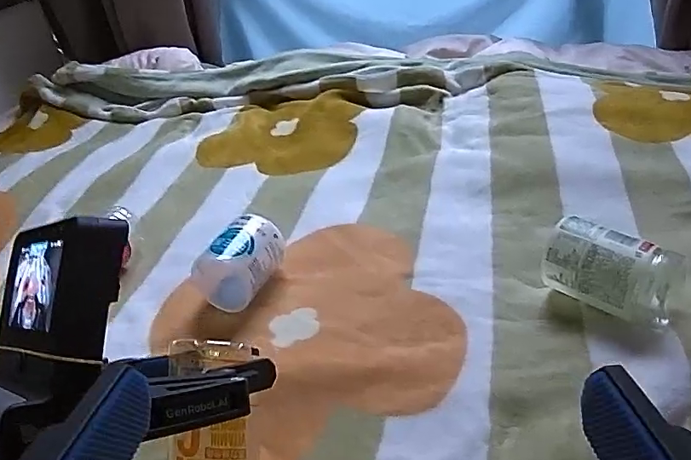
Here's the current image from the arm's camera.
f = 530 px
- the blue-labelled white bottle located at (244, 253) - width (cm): 5.9
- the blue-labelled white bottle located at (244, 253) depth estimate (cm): 44.3
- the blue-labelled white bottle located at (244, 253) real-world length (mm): 92
